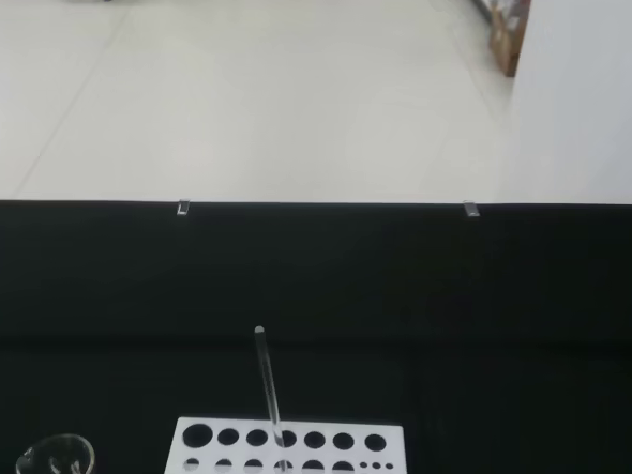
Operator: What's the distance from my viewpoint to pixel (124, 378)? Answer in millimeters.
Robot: 812 millimeters
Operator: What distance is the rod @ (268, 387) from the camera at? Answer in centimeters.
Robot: 59.2 centimeters
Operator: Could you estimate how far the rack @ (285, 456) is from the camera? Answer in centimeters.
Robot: 63.0 centimeters
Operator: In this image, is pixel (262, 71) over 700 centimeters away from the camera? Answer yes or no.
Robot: no
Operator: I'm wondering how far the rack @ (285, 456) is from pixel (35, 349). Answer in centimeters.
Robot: 39.9 centimeters
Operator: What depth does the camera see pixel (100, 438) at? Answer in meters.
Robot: 0.742 meters
